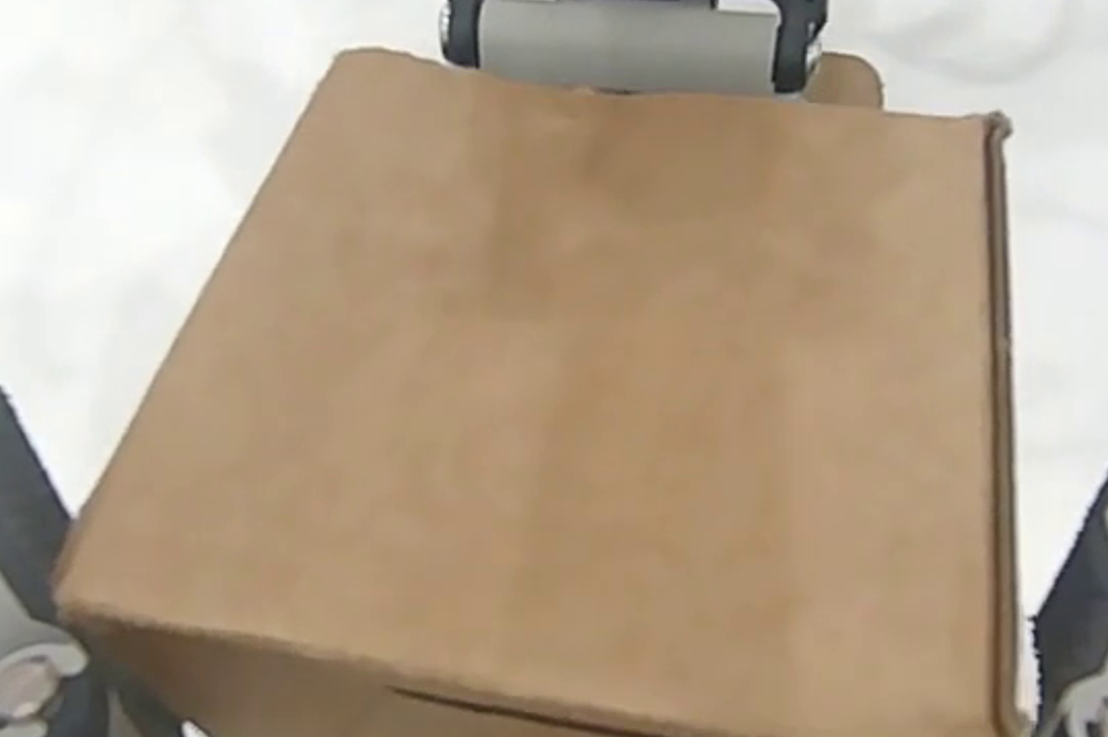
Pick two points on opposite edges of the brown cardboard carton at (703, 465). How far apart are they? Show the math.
Physical span ≈ 8.4 cm
Opposite edges: (168, 356), (1014, 529)
Span in pixels = √((1014 − 168)² + (529 − 356)²) = 864 px
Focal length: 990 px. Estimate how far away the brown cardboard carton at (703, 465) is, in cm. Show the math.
Distance = focal length × physical span ÷ span in pixels = 990 × 8.4 ÷ 864 = 9.6 cm
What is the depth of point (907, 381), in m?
0.097
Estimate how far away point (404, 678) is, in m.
0.082
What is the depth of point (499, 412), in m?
0.096
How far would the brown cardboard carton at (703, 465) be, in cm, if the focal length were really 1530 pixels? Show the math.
Distance = focal length × physical span ÷ span in pixels = 1530 × 8.4 ÷ 864 = 14.9 cm
